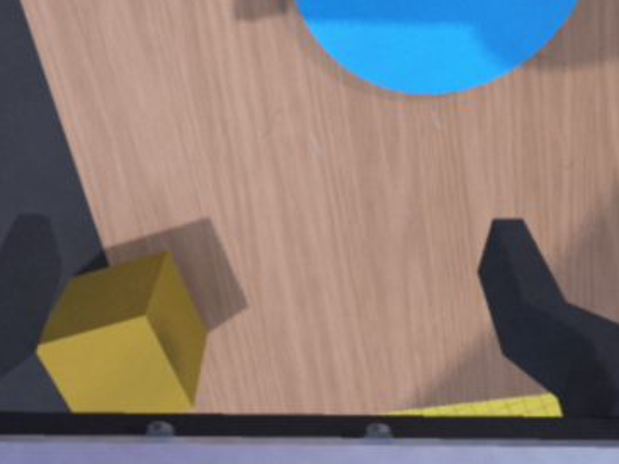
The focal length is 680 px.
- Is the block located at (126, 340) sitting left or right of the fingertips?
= left
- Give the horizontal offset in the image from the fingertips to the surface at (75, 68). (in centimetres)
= left: 6.8
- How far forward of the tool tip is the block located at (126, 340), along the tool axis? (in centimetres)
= 3.5
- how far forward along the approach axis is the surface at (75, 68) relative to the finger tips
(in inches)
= 3.8
